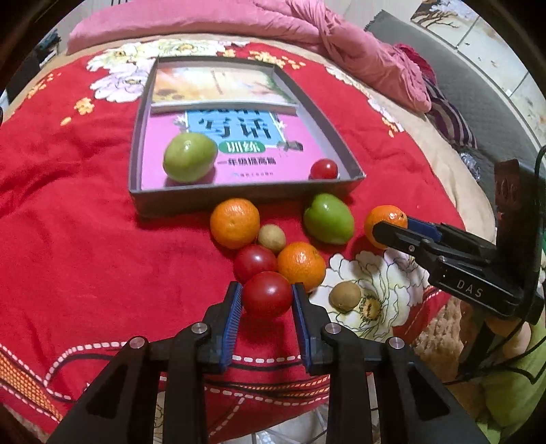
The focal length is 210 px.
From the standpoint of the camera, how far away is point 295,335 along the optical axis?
0.154 metres

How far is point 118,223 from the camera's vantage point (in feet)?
0.450

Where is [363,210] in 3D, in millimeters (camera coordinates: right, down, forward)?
(113, -28, 231)

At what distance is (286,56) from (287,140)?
1.151 feet

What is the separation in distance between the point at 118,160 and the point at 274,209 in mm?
168

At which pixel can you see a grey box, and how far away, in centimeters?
(240, 189), 15.6 centimeters

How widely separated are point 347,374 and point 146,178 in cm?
19.7

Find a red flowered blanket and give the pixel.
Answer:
(85, 239)

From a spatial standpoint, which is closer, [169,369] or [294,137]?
[169,369]

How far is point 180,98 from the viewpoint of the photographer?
8.14 inches

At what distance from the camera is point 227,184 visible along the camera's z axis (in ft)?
0.482

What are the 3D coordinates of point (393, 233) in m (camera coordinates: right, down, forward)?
(0.102, -0.001, 0.150)

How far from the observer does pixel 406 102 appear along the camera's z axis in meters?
0.586

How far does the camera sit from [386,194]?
0.260 metres

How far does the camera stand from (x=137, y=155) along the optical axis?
0.151 m

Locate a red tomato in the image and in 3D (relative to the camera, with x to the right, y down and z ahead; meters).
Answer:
(267, 294), at (-0.001, 0.031, 0.105)

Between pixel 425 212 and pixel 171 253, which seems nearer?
pixel 171 253

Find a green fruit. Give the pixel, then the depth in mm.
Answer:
[189, 157], 144 mm

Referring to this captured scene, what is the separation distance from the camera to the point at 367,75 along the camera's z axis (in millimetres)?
522

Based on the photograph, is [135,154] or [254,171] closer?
[135,154]

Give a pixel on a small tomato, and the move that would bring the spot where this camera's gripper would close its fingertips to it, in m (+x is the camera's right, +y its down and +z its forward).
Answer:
(324, 168), offset (0.058, -0.101, 0.073)

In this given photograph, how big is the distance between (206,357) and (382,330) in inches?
7.57
